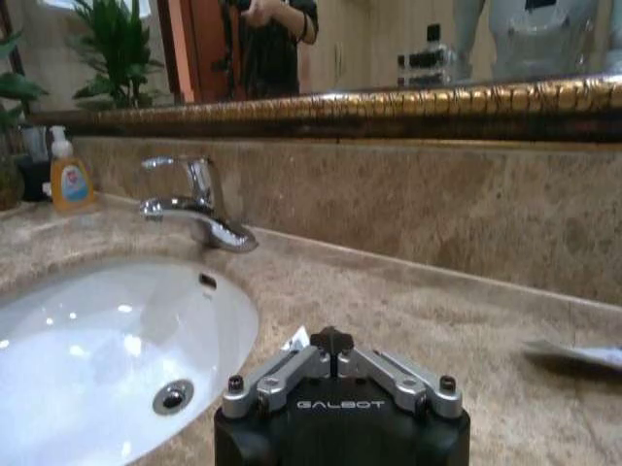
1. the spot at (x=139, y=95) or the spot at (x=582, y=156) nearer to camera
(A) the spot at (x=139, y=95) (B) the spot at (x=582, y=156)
(B)
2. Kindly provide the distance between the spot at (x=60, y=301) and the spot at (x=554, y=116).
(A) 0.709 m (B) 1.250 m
(A)
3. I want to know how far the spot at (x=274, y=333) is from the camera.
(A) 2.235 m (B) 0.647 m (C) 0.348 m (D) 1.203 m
(C)
